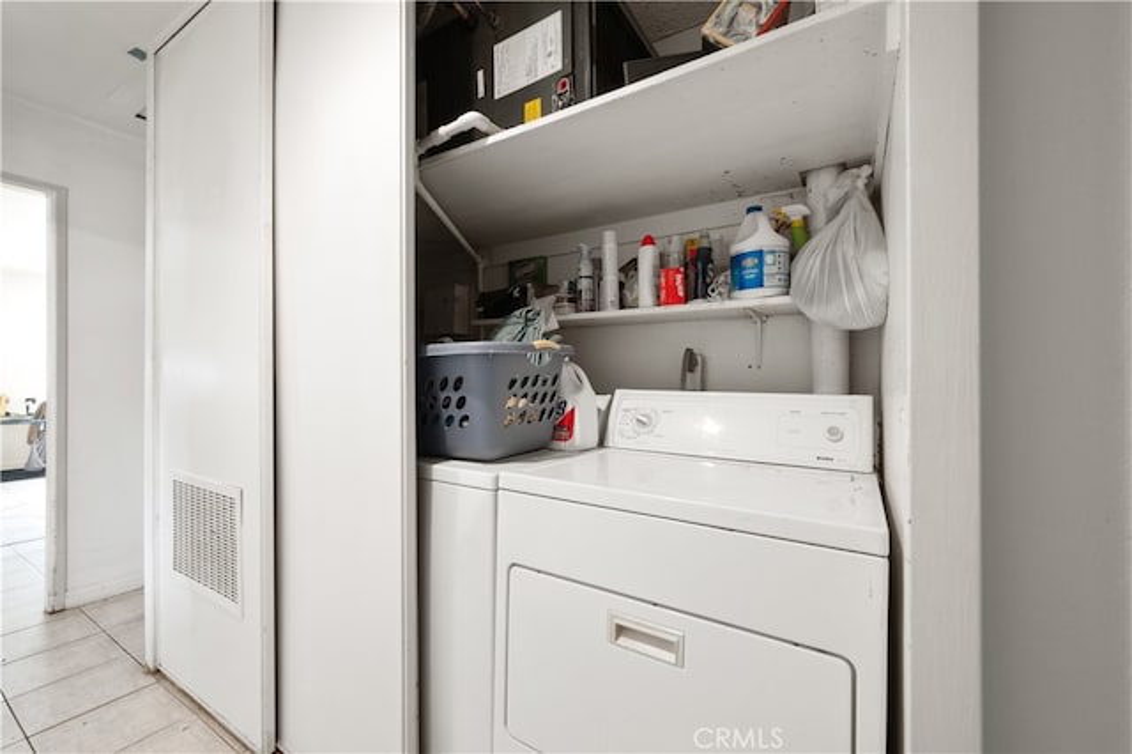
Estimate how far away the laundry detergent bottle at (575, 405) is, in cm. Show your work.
Edges: (573, 361), (562, 450)
Actual size: about 27.0 cm
Size in the image = sqrt((573 - 562)^2 + (450 - 361)^2) = 90 px
Focal length: about 470 px
Depth = focal length * actual size / size in the image = 470 * 27.0 / 90 = 141.0 cm
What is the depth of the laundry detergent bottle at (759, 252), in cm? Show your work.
Edges: (759, 205), (759, 297)
Actual size: about 25.8 cm
Size in the image = 297 - 205 = 92 px
Depth = focal length * actual size / size in the image = 470 * 25.8 / 92 = 131.8 cm
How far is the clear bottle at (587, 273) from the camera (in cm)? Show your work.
Edges: (586, 244), (585, 311)
Actual size: about 24.0 cm
Size in the image = sqrt((586 - 585)^2 + (311 - 244)^2) = 67 px
Depth = focal length * actual size / size in the image = 470 * 24.0 / 67 = 168.4 cm
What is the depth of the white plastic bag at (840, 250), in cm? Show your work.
Edges: (843, 171), (843, 330)
Actual size: about 36.9 cm
Size in the image = 330 - 171 = 159 px
Depth = focal length * actual size / size in the image = 470 * 36.9 / 159 = 109.1 cm
